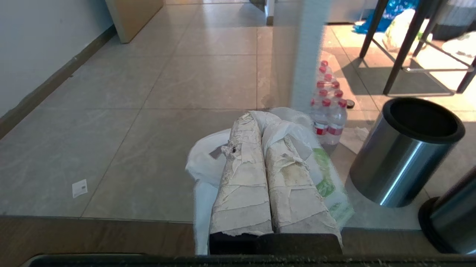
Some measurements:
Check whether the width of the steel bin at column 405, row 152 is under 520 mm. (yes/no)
yes
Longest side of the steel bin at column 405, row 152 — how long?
373 mm
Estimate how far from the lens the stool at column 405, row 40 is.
1093 mm
